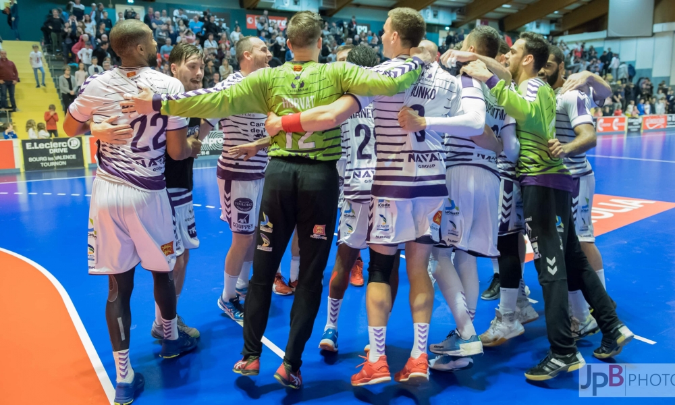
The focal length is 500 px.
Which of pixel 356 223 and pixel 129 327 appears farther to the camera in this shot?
pixel 356 223

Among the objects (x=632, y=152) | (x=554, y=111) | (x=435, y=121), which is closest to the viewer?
(x=435, y=121)

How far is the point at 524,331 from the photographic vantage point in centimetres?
423

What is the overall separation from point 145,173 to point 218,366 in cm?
152

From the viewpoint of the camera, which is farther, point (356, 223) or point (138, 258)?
point (356, 223)

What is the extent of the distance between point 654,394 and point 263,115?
3719 millimetres

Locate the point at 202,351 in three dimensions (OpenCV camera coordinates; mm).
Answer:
(-1067, 1180, 3988)

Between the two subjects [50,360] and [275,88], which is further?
[50,360]

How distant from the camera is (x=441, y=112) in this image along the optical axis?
337 centimetres

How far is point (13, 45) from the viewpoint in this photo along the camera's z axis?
68.2ft

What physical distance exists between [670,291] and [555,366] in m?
2.37

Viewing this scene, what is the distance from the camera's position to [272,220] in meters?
3.23

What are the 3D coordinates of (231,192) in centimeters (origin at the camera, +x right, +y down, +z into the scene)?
(-98, -9, 462)

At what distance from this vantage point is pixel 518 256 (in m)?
4.06

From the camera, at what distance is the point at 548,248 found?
3504mm

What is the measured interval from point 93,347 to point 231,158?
192cm

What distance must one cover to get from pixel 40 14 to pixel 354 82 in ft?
79.6

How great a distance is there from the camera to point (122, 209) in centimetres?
325

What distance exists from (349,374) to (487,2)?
33.7m

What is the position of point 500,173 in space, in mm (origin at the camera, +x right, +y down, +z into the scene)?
(1334, -240, 4117)

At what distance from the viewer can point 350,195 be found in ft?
13.5

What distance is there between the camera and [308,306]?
3.31 m

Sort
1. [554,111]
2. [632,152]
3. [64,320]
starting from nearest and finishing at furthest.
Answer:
[554,111]
[64,320]
[632,152]
